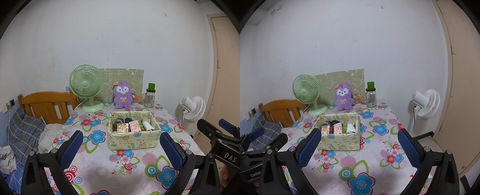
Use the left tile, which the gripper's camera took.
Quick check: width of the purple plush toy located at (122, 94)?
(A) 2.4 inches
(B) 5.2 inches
B
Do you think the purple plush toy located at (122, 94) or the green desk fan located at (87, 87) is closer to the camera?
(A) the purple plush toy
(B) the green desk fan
B
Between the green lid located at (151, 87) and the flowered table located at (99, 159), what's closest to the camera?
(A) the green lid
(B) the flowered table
B
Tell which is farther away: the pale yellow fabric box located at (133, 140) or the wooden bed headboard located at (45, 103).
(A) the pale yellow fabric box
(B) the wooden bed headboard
B
